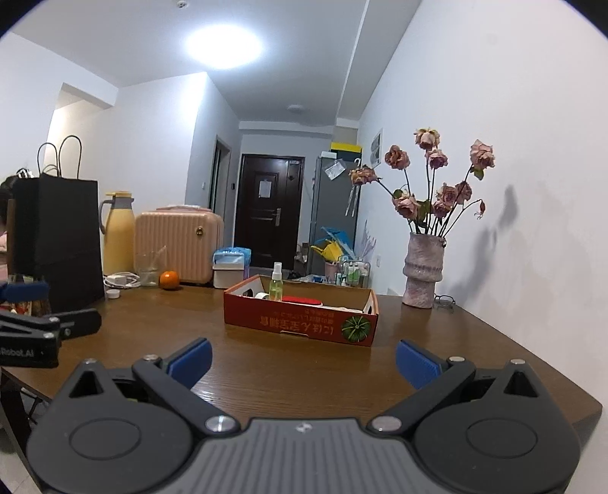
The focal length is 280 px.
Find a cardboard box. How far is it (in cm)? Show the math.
Location: (351, 325)
Edge pixels: (224, 299), (377, 319)
Size in the image = √((377 − 224)² + (319 − 299)²) = 154 px
True size ≈ 32.0 cm
Depth = focal length × true size / size in the image = 280 × 32.0 / 154 = 58.2 cm
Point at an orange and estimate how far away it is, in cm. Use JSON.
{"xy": [170, 280], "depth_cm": 78.9}
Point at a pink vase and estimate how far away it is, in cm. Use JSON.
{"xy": [423, 266], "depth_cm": 83.5}
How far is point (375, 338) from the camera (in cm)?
59.6
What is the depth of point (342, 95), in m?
2.92
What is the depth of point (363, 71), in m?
2.25
